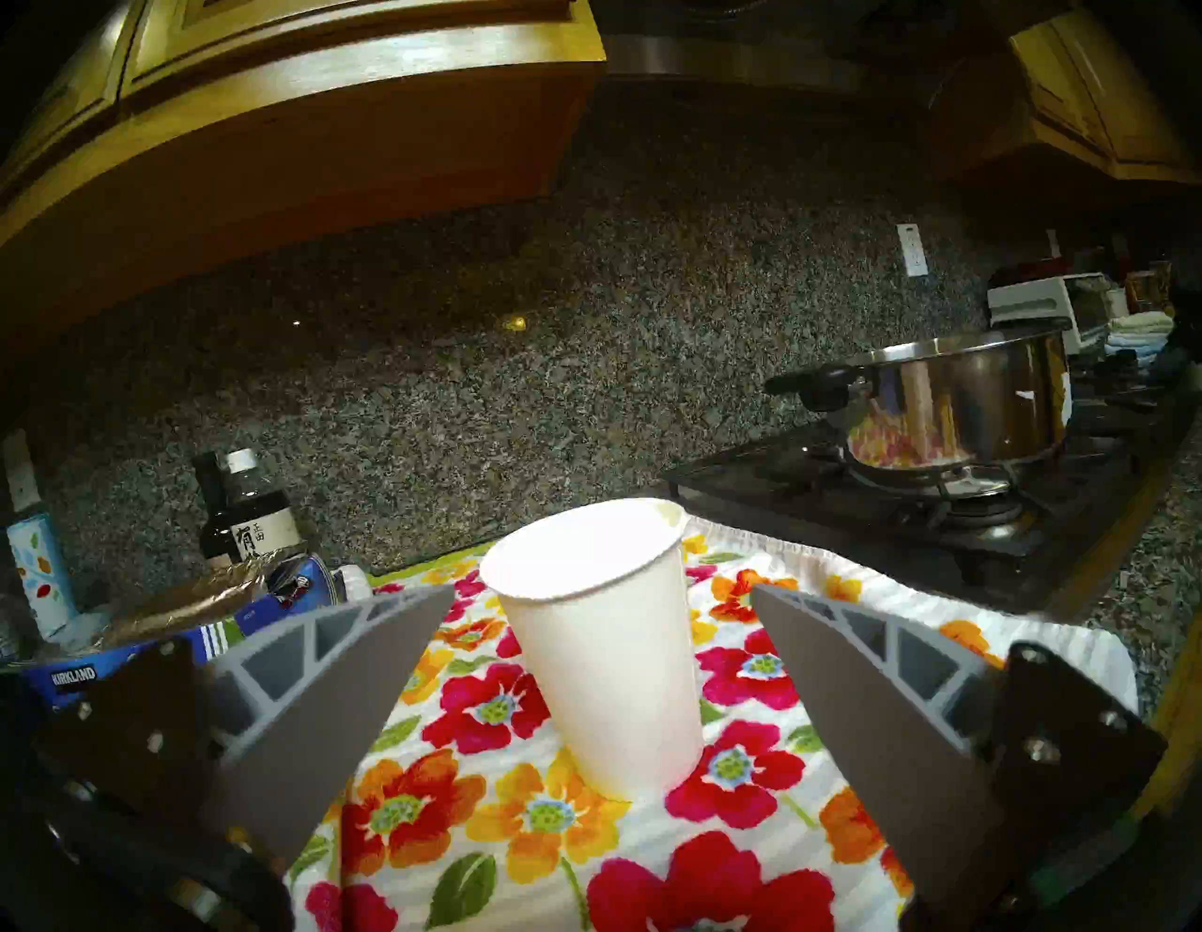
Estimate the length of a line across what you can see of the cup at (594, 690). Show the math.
Physical size ≈ 12.4 cm
Endpoints: (580, 507), (603, 795)
Size in pixels = √((603 − 580)² + (795 − 507)²) = 289 px
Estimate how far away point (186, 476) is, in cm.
51.6
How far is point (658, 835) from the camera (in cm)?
15.4
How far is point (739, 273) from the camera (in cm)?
73.7
